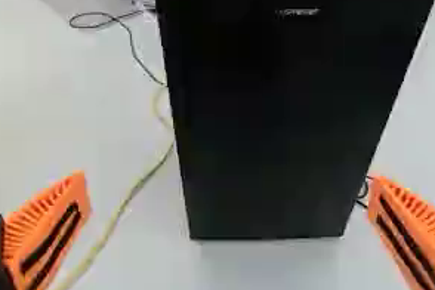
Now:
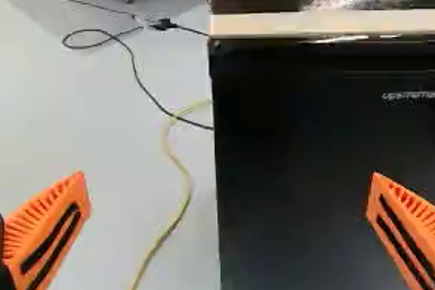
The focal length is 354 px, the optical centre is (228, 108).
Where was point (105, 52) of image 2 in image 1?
[106, 32]
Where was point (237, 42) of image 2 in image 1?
out of view
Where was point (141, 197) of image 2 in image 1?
[130, 147]
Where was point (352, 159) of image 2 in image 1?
[268, 68]
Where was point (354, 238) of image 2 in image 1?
[285, 149]
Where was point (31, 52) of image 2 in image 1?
[41, 31]
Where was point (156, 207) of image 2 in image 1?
[143, 155]
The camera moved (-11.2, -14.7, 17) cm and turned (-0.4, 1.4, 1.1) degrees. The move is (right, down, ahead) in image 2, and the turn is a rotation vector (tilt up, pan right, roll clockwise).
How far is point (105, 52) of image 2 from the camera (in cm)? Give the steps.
In image 1: (106, 32)
Lens distortion: small
Without the rotation = (106, 32) rotated by (0.4, -1.4, -1.1) degrees = (95, 31)
Disparity in y = 31 - 52 = -21 px
Pixels from centre = 31 - 108 = -77 px
Depth = (focal length · move down - pixels from centre · move ahead) / disparity = (354 · (-14.7) - (-77) · 17) / (-21) = (-5203.8 - (-1309)) / (-21) = -3894.8 / (-21) = 185.5 cm
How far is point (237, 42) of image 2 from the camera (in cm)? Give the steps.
In image 1: out of view, so can't triangulate
Estimated depth ≈ 38.4 cm
